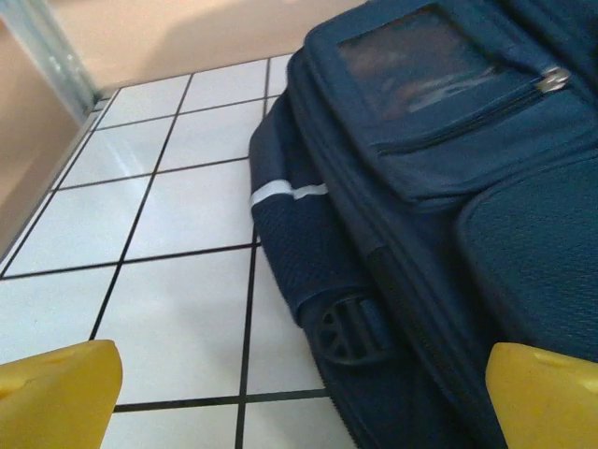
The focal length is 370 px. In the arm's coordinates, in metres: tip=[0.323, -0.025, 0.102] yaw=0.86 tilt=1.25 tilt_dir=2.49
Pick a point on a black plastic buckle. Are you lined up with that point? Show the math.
Black plastic buckle: at (353, 334)
Spot straight below the gripper: below the picture
Gap right in the picture ≈ 0.013 m
Gap up in the picture ≈ 0.037 m
Picture right, in the arm's axes = (cos(yaw), sin(yaw)) = (cos(0.86), sin(0.86)) = (0.652, 0.758)
Picture up, in the arm's axes = (-sin(yaw), cos(yaw)) = (-0.758, 0.652)
Move = gap right × picture right + gap up × picture up = 0.013 × (0.652, 0.758) + 0.037 × (-0.758, 0.652) = (-0.020, 0.034) m
New position = tip + move = (0.323, -0.025) + (-0.020, 0.034) = (0.303, 0.009) m
Distance to move = √((-0.020)² + 0.034²) = 0.039 m
Lined up (within 0.02 m)? 0.039 ≥ 0.02, so no
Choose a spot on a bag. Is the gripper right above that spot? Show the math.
Bag: at (443, 121)
Spot straight below the gripper: below the picture
Gap right in the picture ≈ 0.074 m
Gap up in the picture ≈ 0.136 m
Picture right, in the arm's axes = (cos(yaw), sin(yaw)) = (cos(0.86), sin(0.86)) = (0.652, 0.758)
Picture up, in the arm's axes = (-sin(yaw), cos(yaw)) = (-0.758, 0.652)
Move = gap right × picture right + gap up × picture up = 0.074 × (0.652, 0.758) + 0.136 × (-0.758, 0.652) = (-0.055, 0.145) m
New position = tip + move = (0.323, -0.025) + (-0.055, 0.145) = (0.268, 0.120) m
Distance to move = √((-0.055)² + 0.145²) = 0.155 m
Lined up (within 0.02 m)? 0.155 ≥ 0.02, so no
